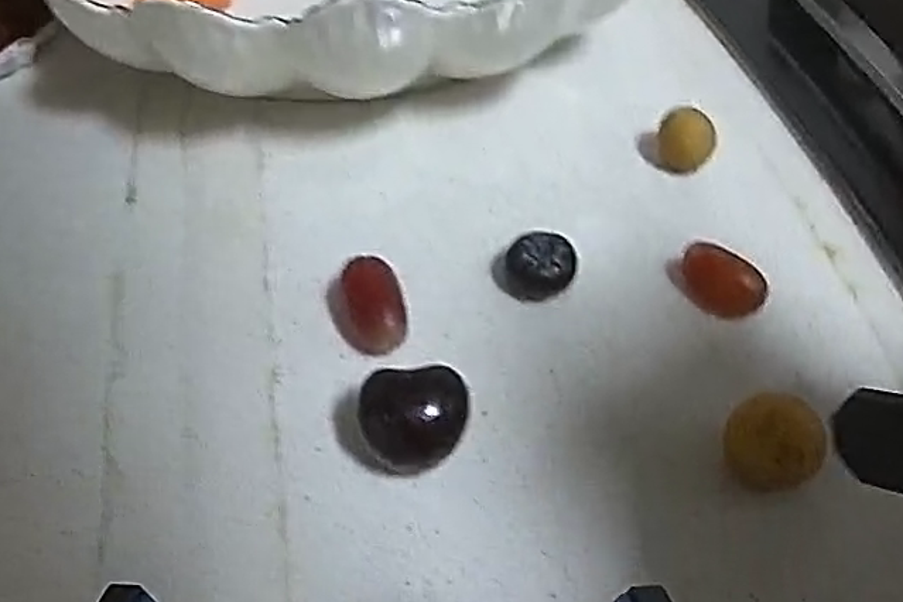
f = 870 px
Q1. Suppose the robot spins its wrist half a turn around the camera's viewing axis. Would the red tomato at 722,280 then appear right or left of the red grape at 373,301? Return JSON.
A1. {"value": "left"}

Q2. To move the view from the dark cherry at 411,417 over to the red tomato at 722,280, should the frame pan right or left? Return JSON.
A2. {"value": "right"}

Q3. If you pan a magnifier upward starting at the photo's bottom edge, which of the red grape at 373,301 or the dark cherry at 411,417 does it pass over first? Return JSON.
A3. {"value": "the dark cherry"}

